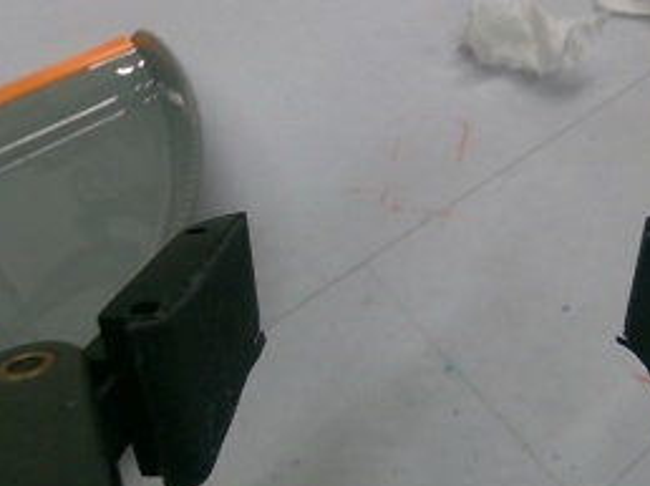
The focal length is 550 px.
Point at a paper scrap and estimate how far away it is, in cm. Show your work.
Position in the image: (520, 39)
Endpoints: (466, 24), (582, 47)
Size in pixels = √((582 - 466)² + (47 - 24)²) = 118 px
Physical size ≈ 4.5 cm
Depth = focal length · physical size / size in pixels = 550 · 4.5 / 118 = 21.0 cm
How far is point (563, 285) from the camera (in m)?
0.164
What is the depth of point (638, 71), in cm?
20.7
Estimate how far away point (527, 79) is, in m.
0.205
